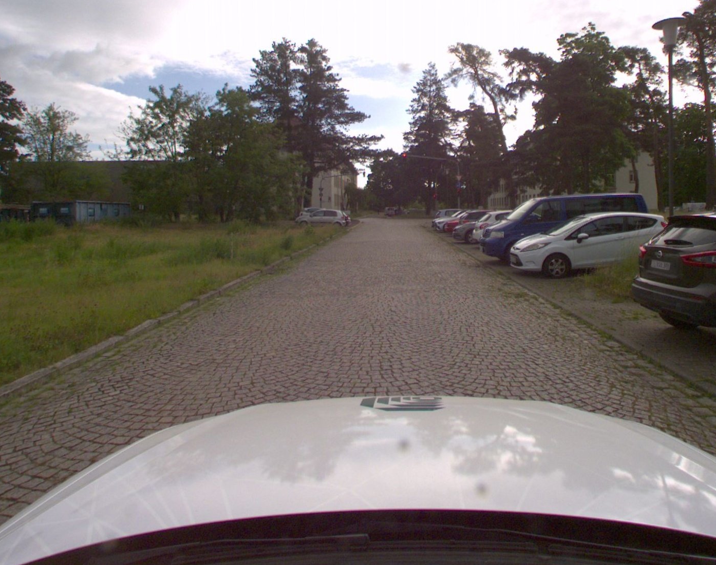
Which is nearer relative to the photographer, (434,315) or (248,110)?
(434,315)

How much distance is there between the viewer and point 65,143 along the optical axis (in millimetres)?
63027

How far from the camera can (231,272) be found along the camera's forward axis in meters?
11.9

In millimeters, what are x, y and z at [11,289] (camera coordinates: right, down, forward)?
(-6530, 61, 10094)

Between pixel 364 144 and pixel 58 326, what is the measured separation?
181 ft

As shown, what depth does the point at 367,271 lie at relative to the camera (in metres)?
12.2

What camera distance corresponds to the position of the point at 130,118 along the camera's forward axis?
3549cm

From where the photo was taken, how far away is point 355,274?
11.6m

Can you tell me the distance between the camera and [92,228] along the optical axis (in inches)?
1104

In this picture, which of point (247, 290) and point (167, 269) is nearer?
point (247, 290)

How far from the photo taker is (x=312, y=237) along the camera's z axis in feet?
78.9

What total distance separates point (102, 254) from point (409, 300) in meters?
11.0

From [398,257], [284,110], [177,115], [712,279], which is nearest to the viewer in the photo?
[712,279]

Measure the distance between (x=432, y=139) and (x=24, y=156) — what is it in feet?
179

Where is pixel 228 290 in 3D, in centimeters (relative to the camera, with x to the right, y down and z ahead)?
(-255, 12, 1036)

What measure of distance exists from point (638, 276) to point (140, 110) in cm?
3455

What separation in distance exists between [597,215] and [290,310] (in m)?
7.84

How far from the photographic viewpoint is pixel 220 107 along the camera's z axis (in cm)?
3515

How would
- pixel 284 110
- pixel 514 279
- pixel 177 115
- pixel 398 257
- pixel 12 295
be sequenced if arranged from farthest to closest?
pixel 284 110 → pixel 177 115 → pixel 398 257 → pixel 514 279 → pixel 12 295

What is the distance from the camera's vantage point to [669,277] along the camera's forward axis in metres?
5.56

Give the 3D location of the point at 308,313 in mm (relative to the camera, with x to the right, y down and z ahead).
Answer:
(-699, 424, 7580)

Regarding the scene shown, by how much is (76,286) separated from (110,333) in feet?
14.0

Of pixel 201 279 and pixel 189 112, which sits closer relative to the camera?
pixel 201 279
